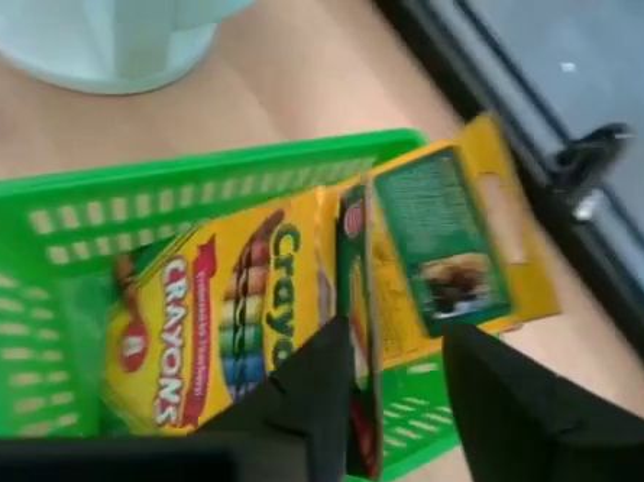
Question: Could you tell me the side and height adjustment to line the gripper up with the green basket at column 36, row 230 in centimetres?
Answer: Centering the claw on the green basket means moving it 10.5 cm to the left and 1.5 cm up.

Question: How much approach distance remains between the fingertips and the green basket in centimetres?
Answer: Counting only the direction the gripper points, the green basket is ahead of the jaw tips by 3.5 cm.

